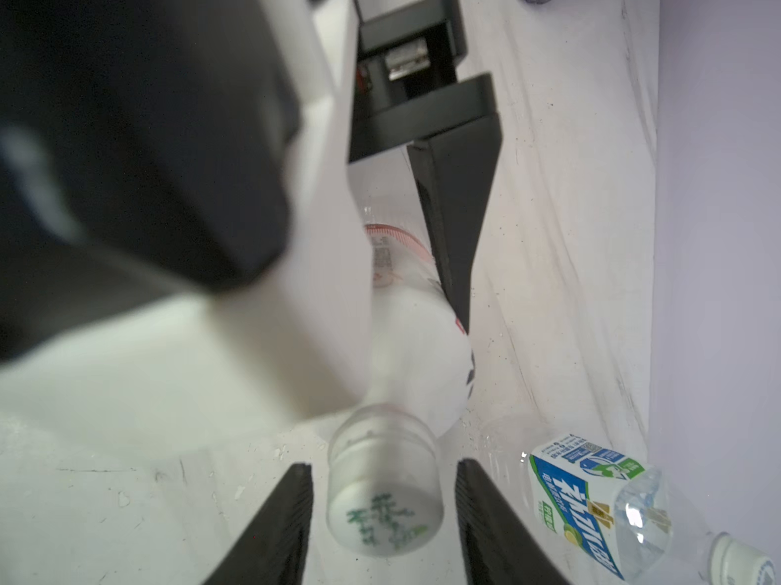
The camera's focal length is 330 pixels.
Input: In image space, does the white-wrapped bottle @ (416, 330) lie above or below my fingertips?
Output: Above
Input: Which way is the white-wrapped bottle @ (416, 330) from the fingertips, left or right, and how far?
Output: Right by 0.011 m
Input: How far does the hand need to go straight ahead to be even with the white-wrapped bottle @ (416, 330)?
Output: 0.033 m
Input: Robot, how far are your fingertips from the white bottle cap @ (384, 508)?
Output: 0.014 m
